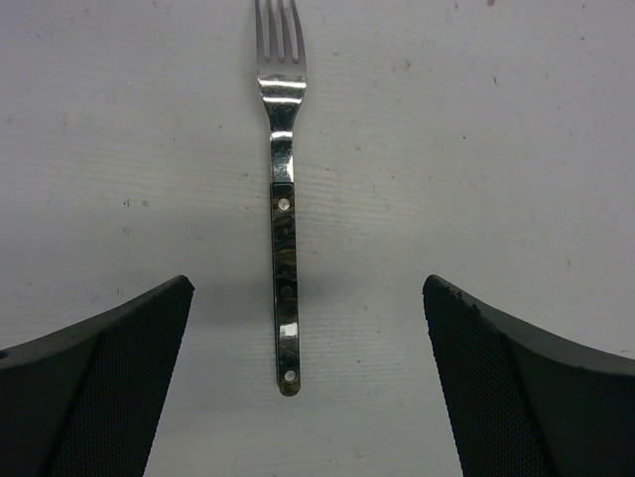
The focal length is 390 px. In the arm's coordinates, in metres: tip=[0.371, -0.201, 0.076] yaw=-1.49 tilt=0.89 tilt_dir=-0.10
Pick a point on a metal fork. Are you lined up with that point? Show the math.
Metal fork: pixel (281, 62)
Where the gripper would land, going straight down: (282, 290)
Error right in the picture ~ -0.004 m
Error up in the picture ~ 0.114 m
Picture right, in the arm's axes = (cos(yaw), sin(yaw)) = (cos(-1.49), sin(-1.49)) = (0.081, -0.997)
Picture up, in the arm's axes = (-sin(yaw), cos(yaw)) = (0.997, 0.081)
Move = error right * picture right + error up * picture up = -0.004 * (0.081, -0.997) + 0.114 * (0.997, 0.081) = (0.113, 0.013) m
Target = tip + move = (0.371, -0.201) + (0.113, 0.013) = (0.484, -0.188) m
Distance to move = sqrt(0.113**2 + 0.013**2) = 0.114 m
Lined up (within 0.02 m)? 0.114 >= 0.02, so no
